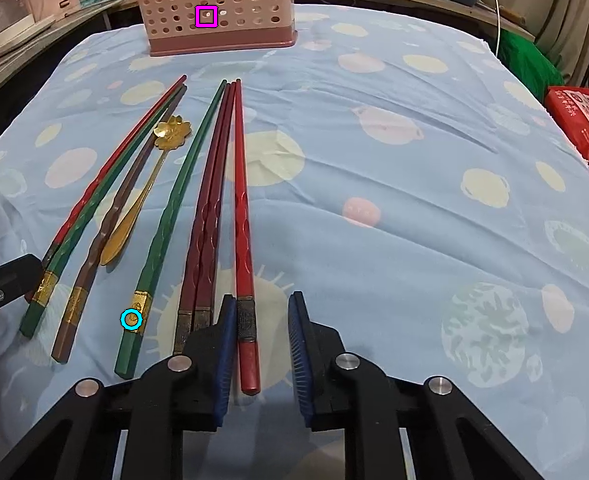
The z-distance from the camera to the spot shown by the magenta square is 0.26 m.
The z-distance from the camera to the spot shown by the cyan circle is 0.12 m.
